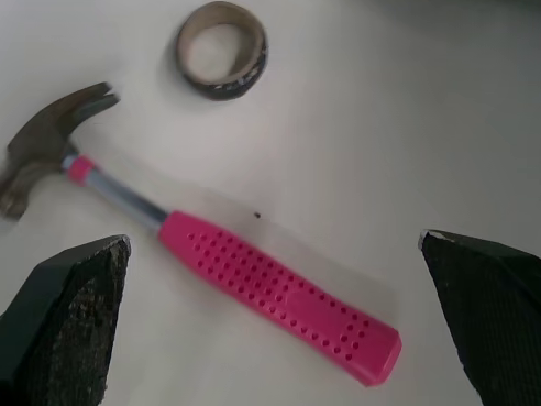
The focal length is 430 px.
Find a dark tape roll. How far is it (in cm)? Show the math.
Position in the image: (219, 12)
Endpoints: (189, 82), (254, 17)
Size in the image = √((254 - 189)² + (82 - 17)²) = 92 px
Physical size ≈ 4.1 cm
Depth = focal length × physical size / size in the image = 430 × 4.1 / 92 = 19.2 cm
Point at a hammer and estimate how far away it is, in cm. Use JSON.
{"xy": [351, 337], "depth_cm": 16.0}
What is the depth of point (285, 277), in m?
0.167
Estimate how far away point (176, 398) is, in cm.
16.7
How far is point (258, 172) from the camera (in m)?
0.187
